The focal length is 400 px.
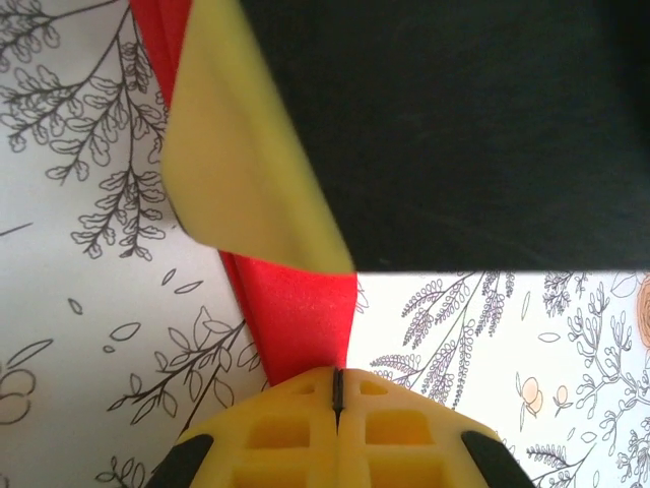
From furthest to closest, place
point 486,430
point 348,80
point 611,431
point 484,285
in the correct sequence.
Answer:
point 611,431 → point 484,285 → point 486,430 → point 348,80

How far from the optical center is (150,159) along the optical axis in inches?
3.14

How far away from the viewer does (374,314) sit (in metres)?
0.106

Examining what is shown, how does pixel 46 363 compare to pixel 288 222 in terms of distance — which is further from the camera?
pixel 46 363

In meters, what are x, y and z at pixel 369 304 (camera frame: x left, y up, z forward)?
(-0.011, -0.016, 0.105)

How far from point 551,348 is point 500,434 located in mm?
40

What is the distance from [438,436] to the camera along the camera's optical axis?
0.061 metres

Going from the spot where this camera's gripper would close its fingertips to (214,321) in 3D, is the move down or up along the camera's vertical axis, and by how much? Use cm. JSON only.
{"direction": "up", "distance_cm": 1.8}

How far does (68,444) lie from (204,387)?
25mm

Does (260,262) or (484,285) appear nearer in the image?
(260,262)

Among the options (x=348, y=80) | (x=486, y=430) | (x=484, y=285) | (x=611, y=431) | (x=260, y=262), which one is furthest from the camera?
(x=611, y=431)

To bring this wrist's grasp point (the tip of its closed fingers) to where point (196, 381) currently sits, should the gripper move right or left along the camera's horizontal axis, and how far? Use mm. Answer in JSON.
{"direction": "left", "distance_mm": 29}

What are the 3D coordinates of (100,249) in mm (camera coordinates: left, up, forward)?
(43, -1, 74)

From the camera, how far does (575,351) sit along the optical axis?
0.508 ft

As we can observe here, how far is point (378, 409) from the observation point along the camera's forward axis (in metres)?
0.070

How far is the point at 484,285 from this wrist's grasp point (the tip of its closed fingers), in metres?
0.065

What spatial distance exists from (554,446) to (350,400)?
4.49 inches

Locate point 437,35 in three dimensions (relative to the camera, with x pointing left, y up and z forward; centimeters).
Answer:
(-1.0, 2.0, 3.7)

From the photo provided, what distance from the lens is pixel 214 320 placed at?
84mm

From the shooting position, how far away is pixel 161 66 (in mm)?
78

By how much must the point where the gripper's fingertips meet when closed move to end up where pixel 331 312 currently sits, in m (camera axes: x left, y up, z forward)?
(0.001, 0.018, 0.000)

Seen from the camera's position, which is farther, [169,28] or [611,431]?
[611,431]

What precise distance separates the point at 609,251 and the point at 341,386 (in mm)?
55

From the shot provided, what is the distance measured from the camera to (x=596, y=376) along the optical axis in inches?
6.36

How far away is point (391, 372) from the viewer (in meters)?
0.107

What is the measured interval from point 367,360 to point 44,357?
70 millimetres
